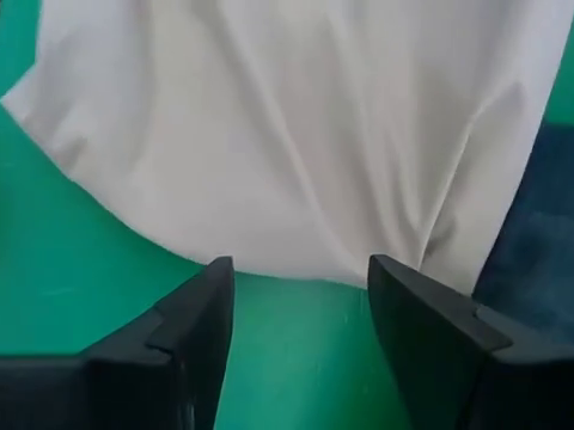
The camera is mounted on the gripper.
please estimate depth for pixel (361, 231)
Answer in centimetres. 20.5 cm
Quick one: depth of pixel (141, 269)? Answer in centimetres. 22.2 cm
At what distance from the camera does pixel (507, 330) appear? Answer in centimetres. 6.7 cm
